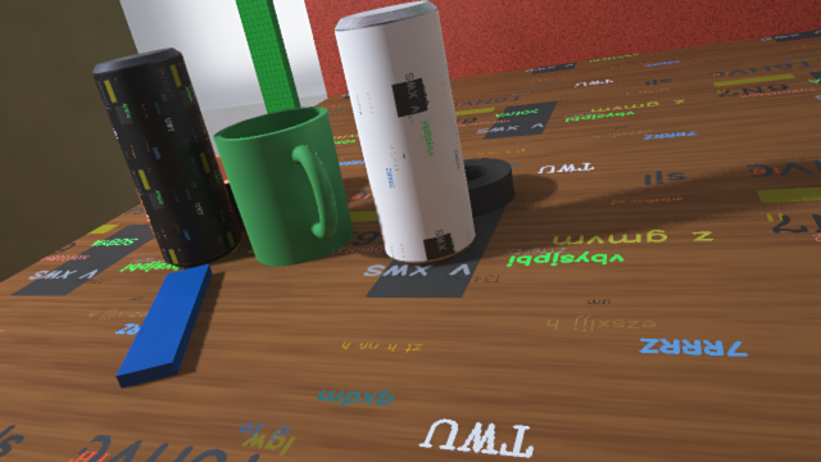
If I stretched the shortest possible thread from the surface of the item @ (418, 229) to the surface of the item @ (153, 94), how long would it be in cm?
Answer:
11.4 cm
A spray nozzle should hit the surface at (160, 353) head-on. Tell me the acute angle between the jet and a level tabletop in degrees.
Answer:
90°
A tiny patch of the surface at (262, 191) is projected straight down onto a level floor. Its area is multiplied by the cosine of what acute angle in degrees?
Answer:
88°
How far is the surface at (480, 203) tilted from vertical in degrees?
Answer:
0°
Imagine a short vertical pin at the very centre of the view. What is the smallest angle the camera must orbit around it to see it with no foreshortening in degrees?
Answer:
23°
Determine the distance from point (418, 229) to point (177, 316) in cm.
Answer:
13.6 cm
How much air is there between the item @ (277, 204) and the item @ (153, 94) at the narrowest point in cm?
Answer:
1.3 cm
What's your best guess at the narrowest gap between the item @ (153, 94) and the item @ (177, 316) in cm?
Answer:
1.4 cm
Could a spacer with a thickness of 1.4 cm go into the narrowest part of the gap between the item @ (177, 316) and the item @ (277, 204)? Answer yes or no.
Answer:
yes
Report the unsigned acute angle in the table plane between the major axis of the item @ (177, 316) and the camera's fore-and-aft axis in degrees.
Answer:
4°
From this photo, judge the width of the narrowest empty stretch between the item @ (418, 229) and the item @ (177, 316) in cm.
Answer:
10.9 cm
